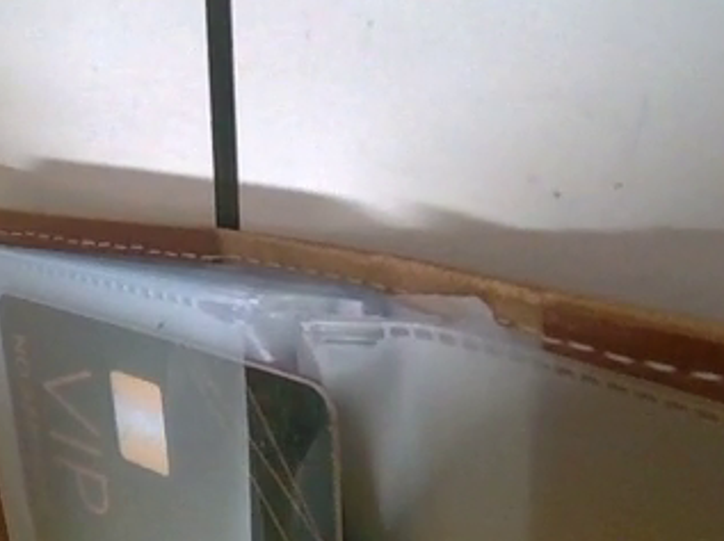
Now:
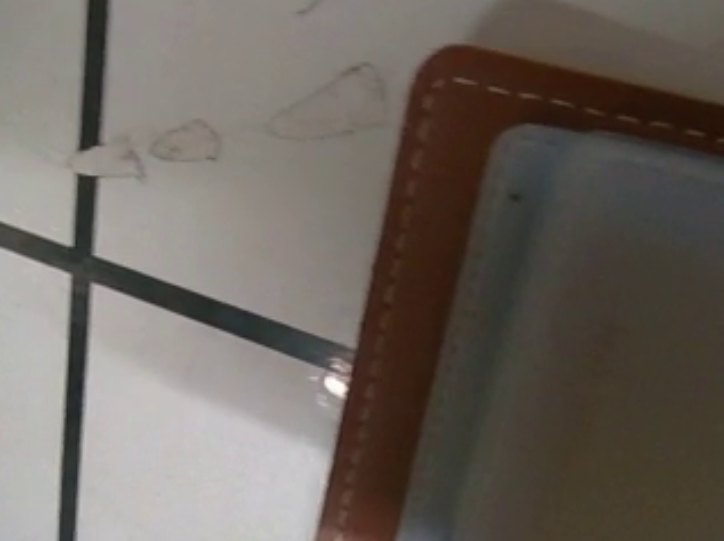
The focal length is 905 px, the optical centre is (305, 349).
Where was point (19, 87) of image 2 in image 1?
out of view
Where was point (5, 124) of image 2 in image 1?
out of view
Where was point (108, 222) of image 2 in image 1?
out of view
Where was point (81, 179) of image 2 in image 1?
out of view
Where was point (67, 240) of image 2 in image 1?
out of view
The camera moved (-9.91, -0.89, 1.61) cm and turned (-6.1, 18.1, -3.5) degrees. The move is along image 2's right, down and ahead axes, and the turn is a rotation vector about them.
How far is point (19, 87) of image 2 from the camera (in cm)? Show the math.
Same point in image 1: out of view, so can't triangulate
Depth by eye ≈ 12.4 cm
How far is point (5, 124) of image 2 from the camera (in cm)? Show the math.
Same point in image 1: out of view, so can't triangulate
Depth by eye ≈ 12.7 cm
